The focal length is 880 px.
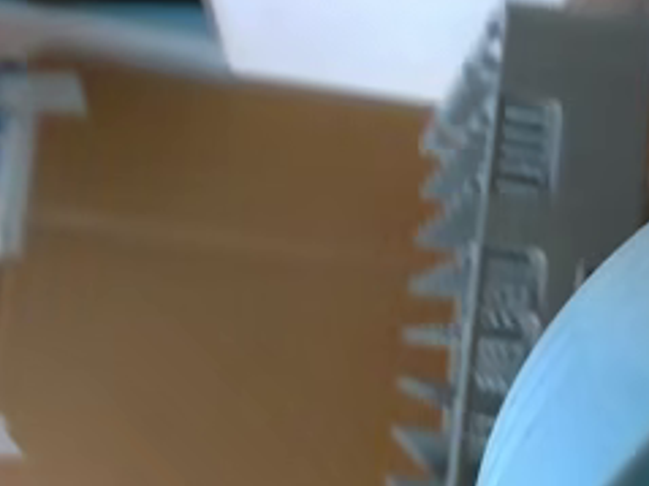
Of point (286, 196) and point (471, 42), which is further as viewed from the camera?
point (286, 196)

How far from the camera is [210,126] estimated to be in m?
1.185

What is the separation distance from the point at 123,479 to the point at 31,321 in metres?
0.232

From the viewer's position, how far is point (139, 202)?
1183mm

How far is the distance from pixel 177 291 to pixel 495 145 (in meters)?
0.696

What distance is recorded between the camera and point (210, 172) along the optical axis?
46.46 inches

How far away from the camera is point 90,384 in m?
1.164

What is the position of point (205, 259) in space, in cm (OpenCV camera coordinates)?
(-14.8, 2.2, 117.1)

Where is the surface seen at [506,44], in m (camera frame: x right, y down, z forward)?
(0.117, -0.126, 0.555)

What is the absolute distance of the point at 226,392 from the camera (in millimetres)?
1152

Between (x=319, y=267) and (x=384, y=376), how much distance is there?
165 millimetres

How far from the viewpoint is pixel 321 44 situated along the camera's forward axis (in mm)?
1061

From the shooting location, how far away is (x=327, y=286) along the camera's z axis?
1157mm

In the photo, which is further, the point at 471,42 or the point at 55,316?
the point at 55,316

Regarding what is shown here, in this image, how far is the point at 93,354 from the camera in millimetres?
1168

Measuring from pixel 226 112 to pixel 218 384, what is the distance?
351 millimetres

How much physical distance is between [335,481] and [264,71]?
541 mm

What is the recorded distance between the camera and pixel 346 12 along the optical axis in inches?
37.44

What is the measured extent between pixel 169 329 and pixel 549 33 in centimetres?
73.9

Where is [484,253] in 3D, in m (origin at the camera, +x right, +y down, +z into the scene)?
(0.101, 0.007, 0.541)
